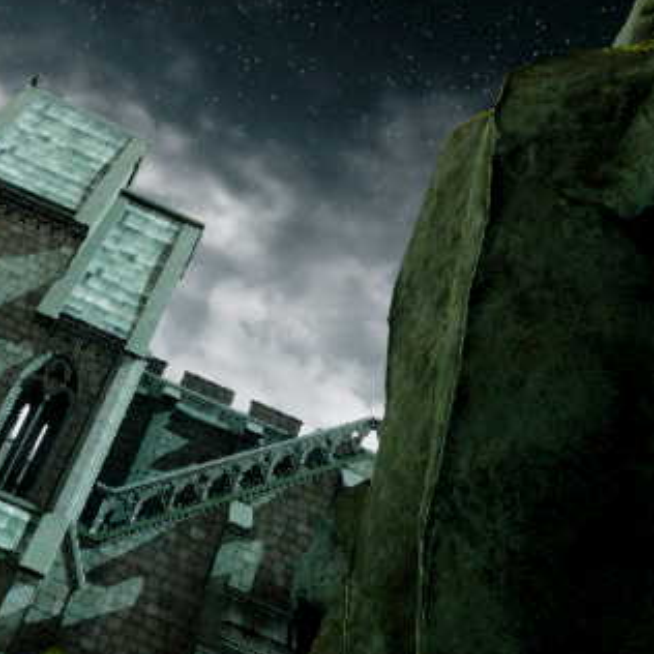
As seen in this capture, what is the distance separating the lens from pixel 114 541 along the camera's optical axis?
67.9 feet

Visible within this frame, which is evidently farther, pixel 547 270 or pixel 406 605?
pixel 406 605

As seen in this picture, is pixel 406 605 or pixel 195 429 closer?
pixel 406 605

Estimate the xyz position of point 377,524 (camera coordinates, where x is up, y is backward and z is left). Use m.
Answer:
(-1.38, -5.31, -0.33)

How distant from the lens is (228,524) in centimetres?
2123

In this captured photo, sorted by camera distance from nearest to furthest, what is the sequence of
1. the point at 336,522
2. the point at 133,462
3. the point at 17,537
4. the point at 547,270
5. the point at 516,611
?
the point at 516,611, the point at 547,270, the point at 336,522, the point at 17,537, the point at 133,462

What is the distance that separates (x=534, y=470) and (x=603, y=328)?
808 mm

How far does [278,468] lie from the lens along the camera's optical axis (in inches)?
1009

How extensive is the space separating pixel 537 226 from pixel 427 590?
2026 millimetres

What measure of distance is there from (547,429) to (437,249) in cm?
283

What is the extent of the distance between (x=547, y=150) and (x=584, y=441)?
1.70m

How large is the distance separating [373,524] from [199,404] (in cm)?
2025

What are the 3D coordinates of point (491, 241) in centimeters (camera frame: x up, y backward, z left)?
(56, -414, -97)

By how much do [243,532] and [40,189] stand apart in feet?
42.6

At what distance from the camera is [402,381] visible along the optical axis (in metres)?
5.94

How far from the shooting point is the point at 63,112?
24.5 m

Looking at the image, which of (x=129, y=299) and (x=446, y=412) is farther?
(x=129, y=299)

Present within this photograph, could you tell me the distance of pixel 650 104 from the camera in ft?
12.7

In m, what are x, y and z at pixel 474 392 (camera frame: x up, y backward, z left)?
(-0.31, -3.84, -0.77)

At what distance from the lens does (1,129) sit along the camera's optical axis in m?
22.2

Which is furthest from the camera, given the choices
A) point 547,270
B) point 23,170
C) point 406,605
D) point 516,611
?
point 23,170

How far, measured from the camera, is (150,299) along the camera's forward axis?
2251 cm

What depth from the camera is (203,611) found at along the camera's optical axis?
20371 mm
